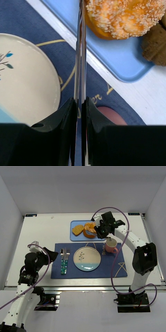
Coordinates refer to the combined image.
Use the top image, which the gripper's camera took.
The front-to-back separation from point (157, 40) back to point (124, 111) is 79 mm.
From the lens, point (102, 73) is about 264 mm away.
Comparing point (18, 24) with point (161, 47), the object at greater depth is point (18, 24).
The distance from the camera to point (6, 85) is 261 mm.
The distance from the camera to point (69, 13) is 239 mm.
